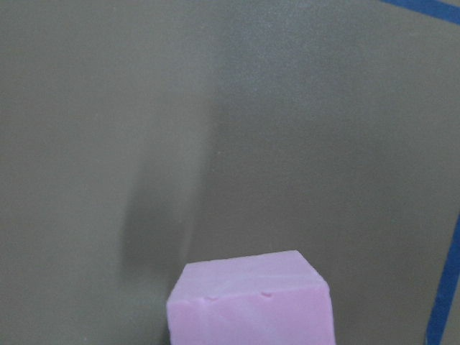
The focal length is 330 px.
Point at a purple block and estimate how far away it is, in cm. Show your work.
Pixel: (267, 298)
Edges: (169, 297), (329, 297)
Apparent size = 329 - 169 = 160 px
Physical size: about 6.2 cm
Depth = focal length * physical size / apparent size = 330 * 6.2 / 160 = 12.8 cm
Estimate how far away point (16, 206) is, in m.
0.186
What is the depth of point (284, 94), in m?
0.189
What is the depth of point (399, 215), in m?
0.188
